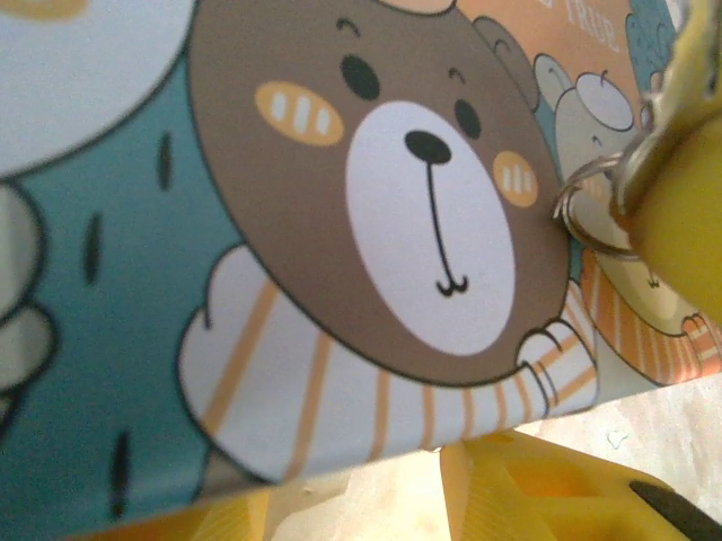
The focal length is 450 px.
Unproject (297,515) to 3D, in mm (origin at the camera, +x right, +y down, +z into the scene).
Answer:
(-13, 55, 100)

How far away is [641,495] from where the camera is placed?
0.061 metres

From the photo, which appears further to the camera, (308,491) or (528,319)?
(308,491)

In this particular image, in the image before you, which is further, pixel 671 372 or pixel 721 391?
pixel 721 391

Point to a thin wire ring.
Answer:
(561, 203)

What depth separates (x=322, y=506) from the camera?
4.10 inches

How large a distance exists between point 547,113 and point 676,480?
218mm

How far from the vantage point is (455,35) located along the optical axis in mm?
61

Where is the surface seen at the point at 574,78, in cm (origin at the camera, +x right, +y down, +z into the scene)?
(3.8, -3.4, 7.6)

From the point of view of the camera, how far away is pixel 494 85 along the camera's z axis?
0.063 meters

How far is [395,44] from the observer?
54 millimetres

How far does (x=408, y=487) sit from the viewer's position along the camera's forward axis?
0.119 m

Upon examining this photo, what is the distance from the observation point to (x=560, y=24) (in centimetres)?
7.8

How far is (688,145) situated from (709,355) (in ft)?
0.173

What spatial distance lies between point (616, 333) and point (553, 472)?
2.6 centimetres

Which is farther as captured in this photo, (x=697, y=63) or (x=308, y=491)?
(x=308, y=491)

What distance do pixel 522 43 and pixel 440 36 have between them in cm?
1.9

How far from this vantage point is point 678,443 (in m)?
0.215
